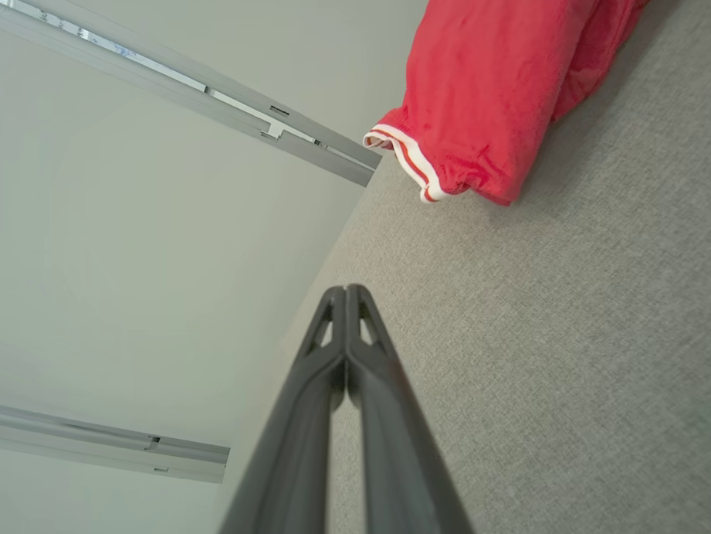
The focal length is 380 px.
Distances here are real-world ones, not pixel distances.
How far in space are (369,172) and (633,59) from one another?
24.16 inches

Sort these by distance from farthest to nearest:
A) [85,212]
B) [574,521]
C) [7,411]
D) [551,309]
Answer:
[7,411]
[85,212]
[551,309]
[574,521]

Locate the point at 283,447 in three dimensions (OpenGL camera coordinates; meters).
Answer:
(-0.012, -0.029, -0.061)

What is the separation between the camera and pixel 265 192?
78.0 centimetres

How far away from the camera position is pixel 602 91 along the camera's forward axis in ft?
0.655

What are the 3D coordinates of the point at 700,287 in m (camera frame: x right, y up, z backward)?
(0.126, -0.007, -0.143)

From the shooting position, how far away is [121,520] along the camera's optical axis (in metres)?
1.000

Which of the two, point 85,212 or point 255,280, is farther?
point 255,280

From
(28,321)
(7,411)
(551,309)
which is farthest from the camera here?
(7,411)

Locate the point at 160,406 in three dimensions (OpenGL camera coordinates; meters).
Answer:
(-0.557, -0.397, -1.050)

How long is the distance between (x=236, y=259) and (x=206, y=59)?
15.85 inches

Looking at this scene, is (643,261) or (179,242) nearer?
(643,261)

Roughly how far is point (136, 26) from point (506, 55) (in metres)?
0.655

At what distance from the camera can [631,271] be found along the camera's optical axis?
165mm

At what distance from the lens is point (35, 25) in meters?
0.543

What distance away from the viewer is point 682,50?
17.1 centimetres

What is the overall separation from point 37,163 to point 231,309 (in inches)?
19.28

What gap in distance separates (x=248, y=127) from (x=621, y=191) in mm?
662

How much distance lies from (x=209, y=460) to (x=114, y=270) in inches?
27.16

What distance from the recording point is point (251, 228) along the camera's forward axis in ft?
2.683

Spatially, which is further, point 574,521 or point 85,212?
point 85,212

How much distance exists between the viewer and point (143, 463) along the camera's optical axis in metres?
1.026

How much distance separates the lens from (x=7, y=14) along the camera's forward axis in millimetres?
526
